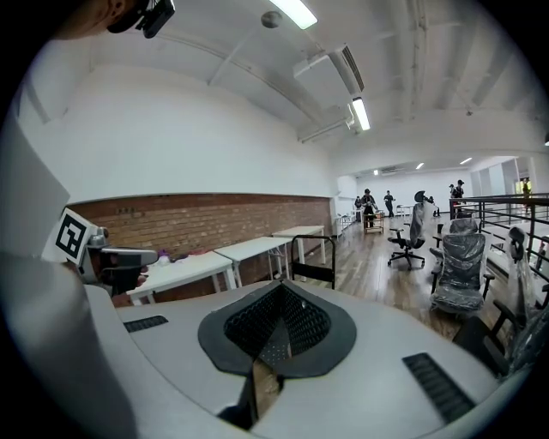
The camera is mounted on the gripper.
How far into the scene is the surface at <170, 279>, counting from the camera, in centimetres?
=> 66.0 centimetres or so.
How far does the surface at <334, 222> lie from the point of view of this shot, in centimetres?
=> That's 419.3 centimetres.
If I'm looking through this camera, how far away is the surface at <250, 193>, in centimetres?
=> 173.4 centimetres.
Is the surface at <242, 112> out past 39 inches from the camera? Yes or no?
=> Yes.
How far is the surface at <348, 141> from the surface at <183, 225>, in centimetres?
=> Roughly 469.0 centimetres in a straight line.
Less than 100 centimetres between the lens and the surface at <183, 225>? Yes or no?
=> No.
